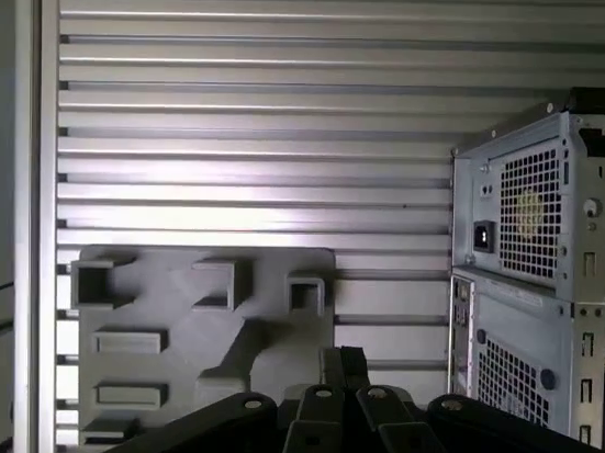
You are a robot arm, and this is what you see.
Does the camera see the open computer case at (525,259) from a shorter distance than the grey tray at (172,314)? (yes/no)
Yes
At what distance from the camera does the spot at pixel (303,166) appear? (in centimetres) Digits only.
37.1
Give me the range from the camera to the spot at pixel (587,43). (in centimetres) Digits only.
36.4
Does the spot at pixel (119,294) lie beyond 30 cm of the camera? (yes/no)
Yes
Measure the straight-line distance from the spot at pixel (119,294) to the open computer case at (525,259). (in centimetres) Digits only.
31.4
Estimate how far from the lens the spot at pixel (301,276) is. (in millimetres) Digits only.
336
